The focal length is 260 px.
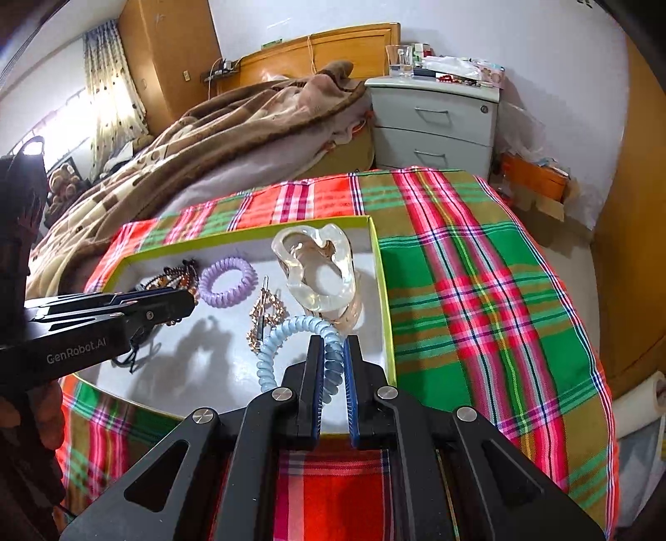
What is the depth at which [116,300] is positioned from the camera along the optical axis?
127mm

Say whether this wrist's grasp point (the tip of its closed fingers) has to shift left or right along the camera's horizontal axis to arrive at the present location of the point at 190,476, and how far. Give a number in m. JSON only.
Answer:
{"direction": "left", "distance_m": 0.034}

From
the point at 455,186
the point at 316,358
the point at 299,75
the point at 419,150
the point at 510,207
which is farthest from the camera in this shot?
the point at 299,75

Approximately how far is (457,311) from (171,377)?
8.28 inches

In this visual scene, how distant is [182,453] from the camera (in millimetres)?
51

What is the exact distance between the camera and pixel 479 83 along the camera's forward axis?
19.02 inches

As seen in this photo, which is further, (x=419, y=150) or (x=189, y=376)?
(x=419, y=150)

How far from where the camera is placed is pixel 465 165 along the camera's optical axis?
0.63m

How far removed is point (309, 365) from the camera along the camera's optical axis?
3.78 inches

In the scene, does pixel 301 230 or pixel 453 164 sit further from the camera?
pixel 453 164

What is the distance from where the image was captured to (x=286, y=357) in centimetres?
15.6

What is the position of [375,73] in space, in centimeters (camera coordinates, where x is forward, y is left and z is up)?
(83.0, -19.2, 88.8)

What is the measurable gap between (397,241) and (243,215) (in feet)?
0.56

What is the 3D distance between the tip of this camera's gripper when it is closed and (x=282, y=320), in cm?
5.7

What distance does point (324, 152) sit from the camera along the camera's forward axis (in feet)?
2.15

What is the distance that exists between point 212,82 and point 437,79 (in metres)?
1.66

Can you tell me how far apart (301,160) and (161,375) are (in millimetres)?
579

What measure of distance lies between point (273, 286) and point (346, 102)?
65.9 cm

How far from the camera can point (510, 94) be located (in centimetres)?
62.6

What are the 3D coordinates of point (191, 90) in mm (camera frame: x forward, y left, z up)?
(1275, 1017, 1375)

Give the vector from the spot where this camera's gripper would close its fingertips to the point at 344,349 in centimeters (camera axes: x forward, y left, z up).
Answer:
(-1.9, -0.5, 0.6)

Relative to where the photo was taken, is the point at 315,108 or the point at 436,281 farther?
the point at 315,108

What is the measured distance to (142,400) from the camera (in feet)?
0.46

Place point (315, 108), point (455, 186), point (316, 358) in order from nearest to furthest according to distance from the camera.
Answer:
point (316, 358) → point (455, 186) → point (315, 108)

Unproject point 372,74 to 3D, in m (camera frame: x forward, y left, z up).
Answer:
(0.837, -0.181, 0.891)

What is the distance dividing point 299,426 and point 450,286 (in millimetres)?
148

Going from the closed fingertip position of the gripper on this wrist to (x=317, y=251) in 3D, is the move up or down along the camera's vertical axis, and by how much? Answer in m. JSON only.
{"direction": "up", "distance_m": 0.056}
